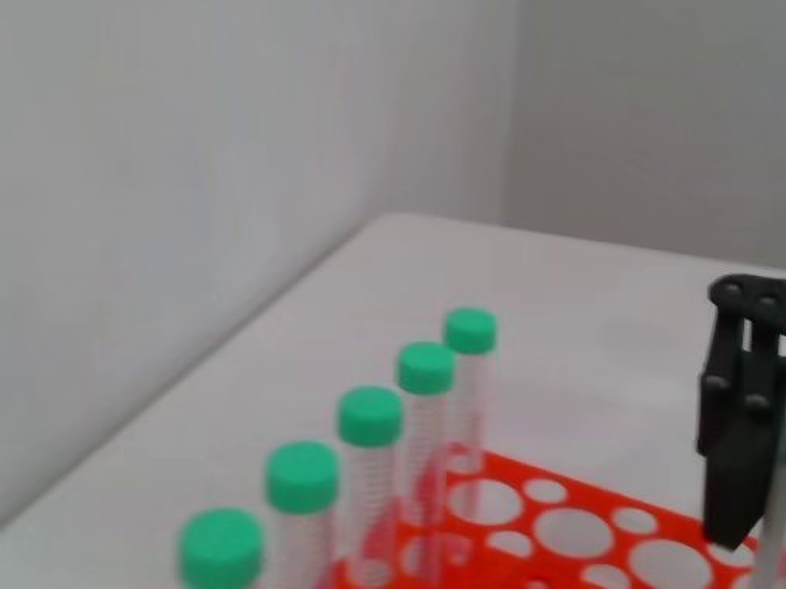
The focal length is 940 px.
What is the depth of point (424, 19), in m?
0.819
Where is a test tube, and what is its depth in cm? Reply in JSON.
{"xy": [301, 471], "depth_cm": 26.2}
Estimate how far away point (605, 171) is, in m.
1.154
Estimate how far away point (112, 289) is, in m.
0.468
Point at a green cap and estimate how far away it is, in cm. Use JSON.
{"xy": [222, 538], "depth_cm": 23.6}
